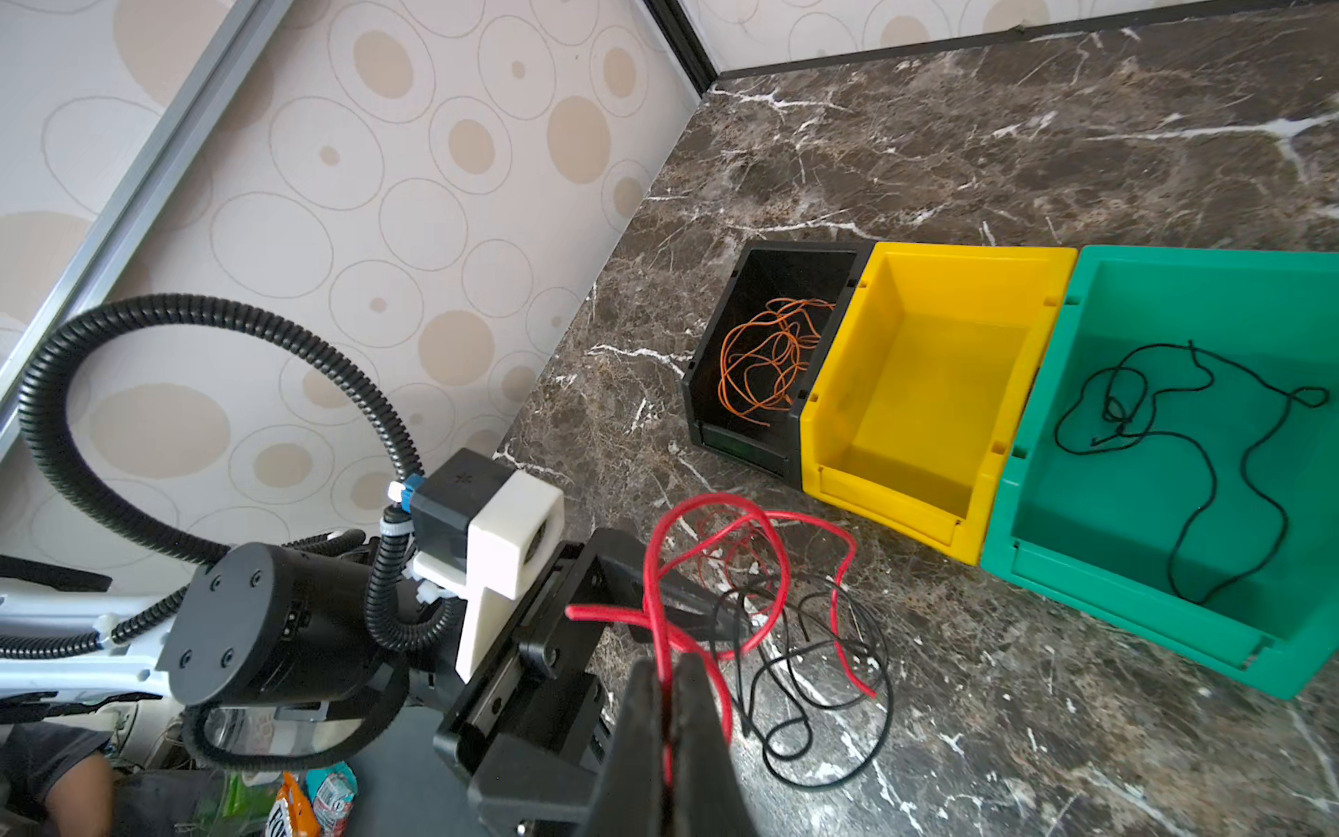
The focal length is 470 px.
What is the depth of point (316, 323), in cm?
56.4
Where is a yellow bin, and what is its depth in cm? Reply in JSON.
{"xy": [918, 396], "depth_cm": 36.7}
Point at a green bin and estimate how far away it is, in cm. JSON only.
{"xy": [1090, 515], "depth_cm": 28.3}
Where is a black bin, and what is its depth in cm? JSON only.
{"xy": [778, 268], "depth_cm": 43.5}
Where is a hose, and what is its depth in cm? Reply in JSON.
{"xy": [397, 637], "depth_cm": 19.6}
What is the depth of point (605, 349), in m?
0.63
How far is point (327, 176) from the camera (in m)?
0.52
